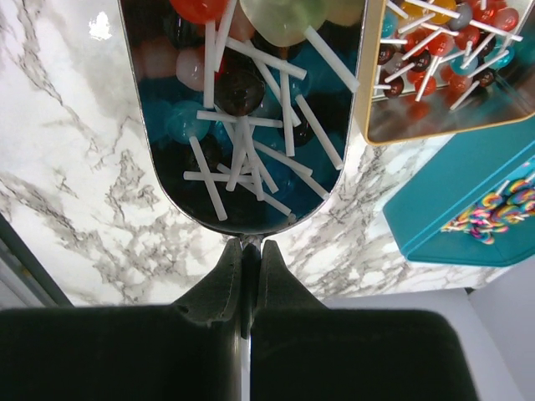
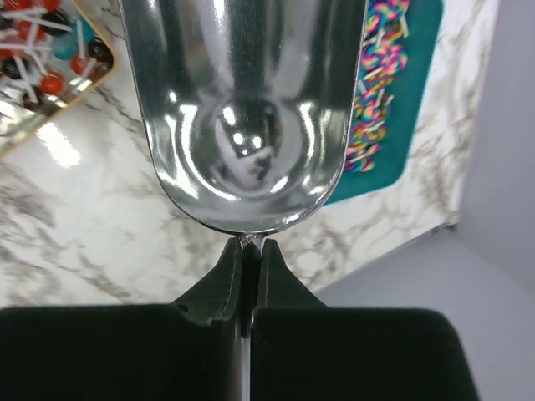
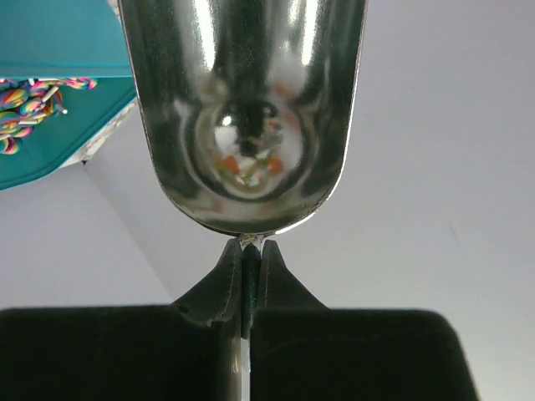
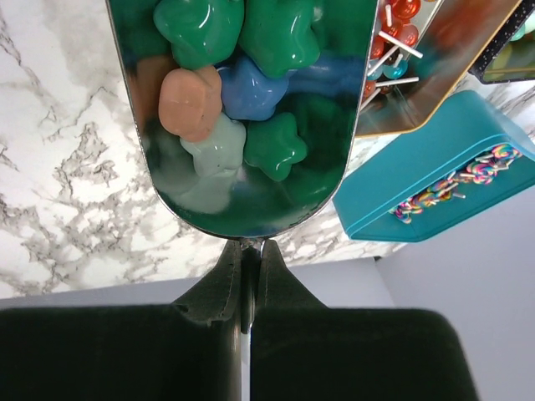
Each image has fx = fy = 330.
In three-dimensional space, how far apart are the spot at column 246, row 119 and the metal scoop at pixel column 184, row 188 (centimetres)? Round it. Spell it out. Three centimetres.
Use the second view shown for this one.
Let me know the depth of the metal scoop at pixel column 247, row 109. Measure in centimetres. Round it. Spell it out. Ten centimetres.
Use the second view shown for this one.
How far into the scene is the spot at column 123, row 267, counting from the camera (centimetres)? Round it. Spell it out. Thirty-five centimetres.
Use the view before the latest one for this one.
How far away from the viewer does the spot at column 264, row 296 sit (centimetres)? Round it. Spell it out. Eight centimetres.
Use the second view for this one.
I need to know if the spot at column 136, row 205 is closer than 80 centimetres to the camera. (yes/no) Yes.
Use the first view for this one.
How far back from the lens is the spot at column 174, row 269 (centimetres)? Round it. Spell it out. Forty centimetres.
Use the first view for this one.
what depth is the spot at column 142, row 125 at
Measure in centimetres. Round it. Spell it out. Twenty-three centimetres.
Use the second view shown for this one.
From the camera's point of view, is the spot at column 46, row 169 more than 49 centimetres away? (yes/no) No.
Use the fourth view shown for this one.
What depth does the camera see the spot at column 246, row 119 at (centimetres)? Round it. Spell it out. Eleven centimetres.
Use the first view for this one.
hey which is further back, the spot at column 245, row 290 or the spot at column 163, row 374 The spot at column 245, row 290.
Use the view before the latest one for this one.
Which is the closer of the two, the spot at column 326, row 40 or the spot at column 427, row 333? The spot at column 427, row 333.
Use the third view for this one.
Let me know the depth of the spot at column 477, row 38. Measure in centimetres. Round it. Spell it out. Twenty-five centimetres.
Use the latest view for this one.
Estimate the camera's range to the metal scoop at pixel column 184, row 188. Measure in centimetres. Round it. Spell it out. Eleven centimetres.
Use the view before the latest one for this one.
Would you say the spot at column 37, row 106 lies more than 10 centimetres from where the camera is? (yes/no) Yes.
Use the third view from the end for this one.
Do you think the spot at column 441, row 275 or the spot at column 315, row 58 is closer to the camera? The spot at column 315, row 58.
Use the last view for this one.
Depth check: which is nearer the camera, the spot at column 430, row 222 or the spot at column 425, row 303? The spot at column 430, row 222.
